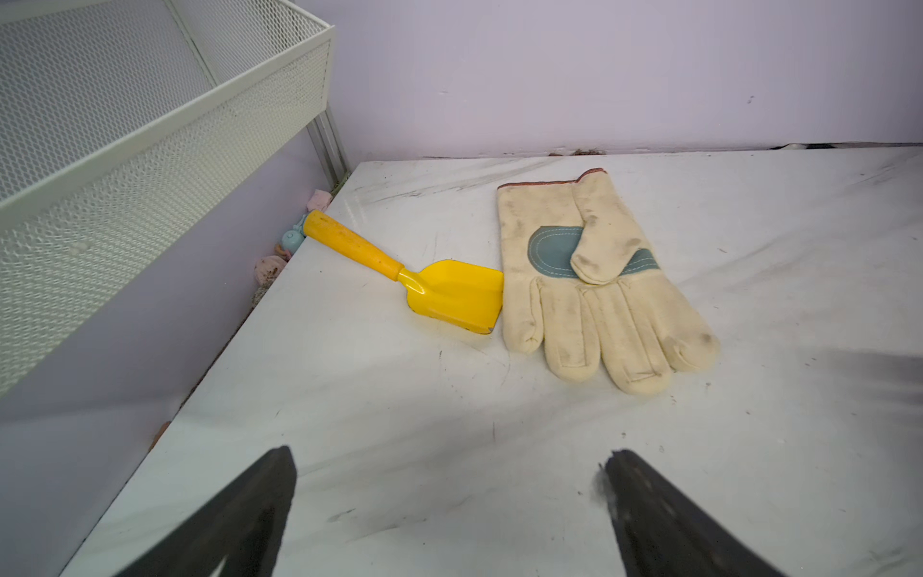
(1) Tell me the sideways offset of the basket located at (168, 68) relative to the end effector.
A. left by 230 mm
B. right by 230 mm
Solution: A.
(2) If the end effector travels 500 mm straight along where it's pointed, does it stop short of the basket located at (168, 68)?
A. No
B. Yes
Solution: A.
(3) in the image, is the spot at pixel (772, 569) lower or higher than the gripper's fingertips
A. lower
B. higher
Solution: A.
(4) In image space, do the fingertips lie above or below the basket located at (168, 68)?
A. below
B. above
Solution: A.
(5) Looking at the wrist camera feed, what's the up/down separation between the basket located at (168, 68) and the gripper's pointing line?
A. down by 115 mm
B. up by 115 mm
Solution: B.
